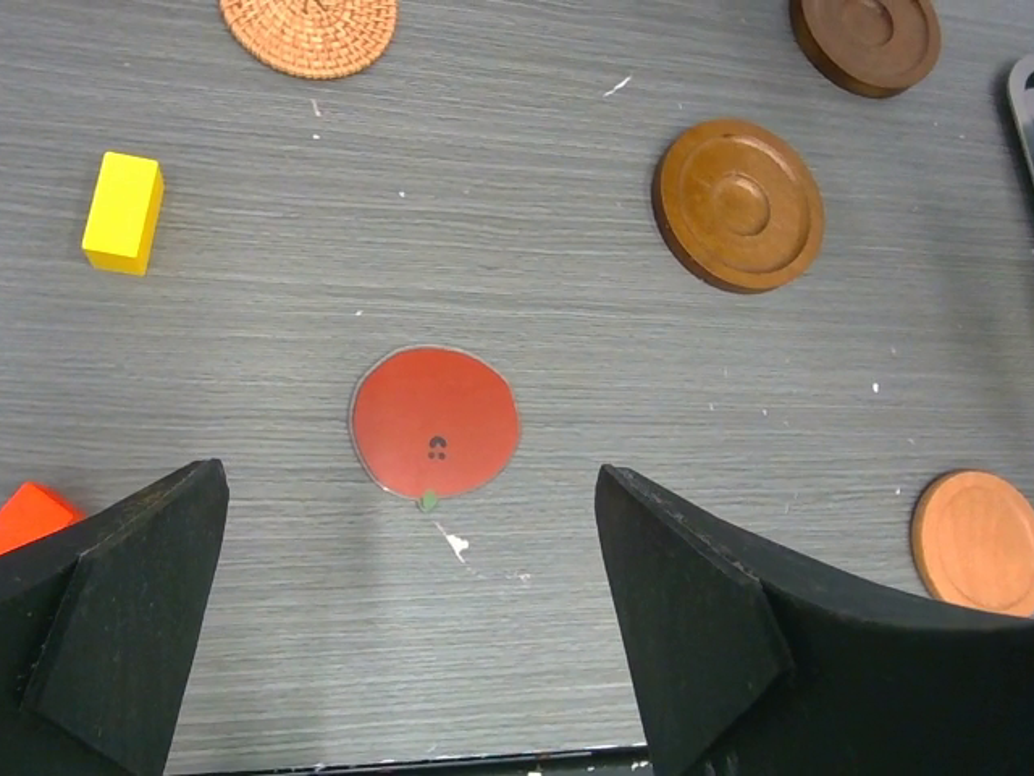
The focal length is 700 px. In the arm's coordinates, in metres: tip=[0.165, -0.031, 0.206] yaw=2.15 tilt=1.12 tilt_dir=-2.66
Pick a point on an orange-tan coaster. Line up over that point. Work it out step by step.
Orange-tan coaster: at (732, 189)
Where the gripper would land: (332, 520)
Gap right in the picture: about 0.233 m
Gap up in the picture: about 0.198 m
Picture right, in the arm's axes = (cos(yaw), sin(yaw)) = (cos(2.15), sin(2.15)) = (-0.547, 0.837)
Picture up, in the arm's axes = (-sin(yaw), cos(yaw)) = (-0.837, -0.547)
Move = gap right * picture right + gap up * picture up = 0.233 * (-0.547, 0.837) + 0.198 * (-0.837, -0.547) = (-0.293, 0.087) m
Goal = tip + move = (0.165, -0.031) + (-0.293, 0.087) = (-0.128, 0.056) m
Distance to move = sqrt((-0.293)^2 + 0.087^2) = 0.306 m
Lined up before moving (within 0.02 m)? 0.306 >= 0.02, so no
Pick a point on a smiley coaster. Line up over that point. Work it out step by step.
Smiley coaster: at (433, 408)
Where the gripper would land: (332, 520)
Gap right in the picture: about 0.049 m
Gap up in the picture: about 0.057 m
Picture right, in the arm's axes = (cos(yaw), sin(yaw)) = (cos(2.15), sin(2.15)) = (-0.547, 0.837)
Picture up, in the arm's axes = (-sin(yaw), cos(yaw)) = (-0.837, -0.547)
Move = gap right * picture right + gap up * picture up = 0.049 * (-0.547, 0.837) + 0.057 * (-0.837, -0.547) = (-0.075, 0.010) m
Goal = tip + move = (0.165, -0.031) + (-0.075, 0.010) = (0.090, -0.021) m
Distance to move = sqrt((-0.075)^2 + 0.010^2) = 0.076 m
Lined up before moving (within 0.02 m)? 0.076 >= 0.02, so no
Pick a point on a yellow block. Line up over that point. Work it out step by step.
Yellow block: at (123, 210)
Where the gripper would land: (332, 520)
Gap right in the picture: about -0.104 m
Gap up in the picture: about 0.139 m
Picture right, in the arm's axes = (cos(yaw), sin(yaw)) = (cos(2.15), sin(2.15)) = (-0.547, 0.837)
Picture up, in the arm's axes = (-sin(yaw), cos(yaw)) = (-0.837, -0.547)
Move = gap right * picture right + gap up * picture up = -0.104 * (-0.547, 0.837) + 0.139 * (-0.837, -0.547) = (-0.059, -0.163) m
Goal = tip + move = (0.165, -0.031) + (-0.059, -0.163) = (0.106, -0.194) m
Distance to move = sqrt((-0.059)^2 + (-0.163)^2) = 0.173 m
Lined up before moving (within 0.02 m)? 0.173 >= 0.02, so no
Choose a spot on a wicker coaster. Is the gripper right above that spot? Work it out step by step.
Wicker coaster: at (319, 39)
Where the gripper would land: (332, 520)
Gap right in the picture: about -0.016 m
Gap up in the picture: about 0.262 m
Picture right, in the arm's axes = (cos(yaw), sin(yaw)) = (cos(2.15), sin(2.15)) = (-0.547, 0.837)
Picture up, in the arm's axes = (-sin(yaw), cos(yaw)) = (-0.837, -0.547)
Move = gap right * picture right + gap up * picture up = -0.016 * (-0.547, 0.837) + 0.262 * (-0.837, -0.547) = (-0.211, -0.157) m
Goal = tip + move = (0.165, -0.031) + (-0.211, -0.157) = (-0.046, -0.188) m
Distance to move = sqrt((-0.211)^2 + (-0.157)^2) = 0.263 m
Lined up (within 0.02 m)? 0.263 >= 0.02, so no
